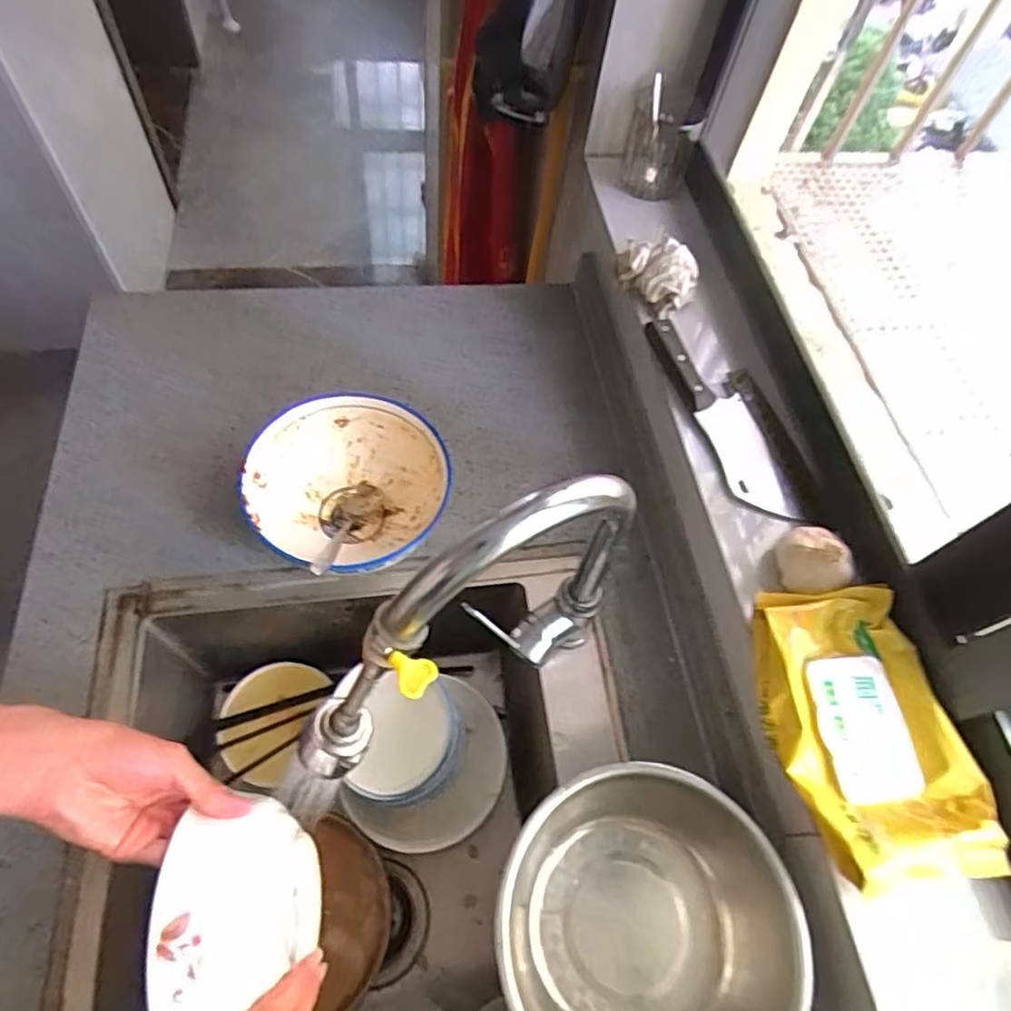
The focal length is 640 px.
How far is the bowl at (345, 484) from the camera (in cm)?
61.5
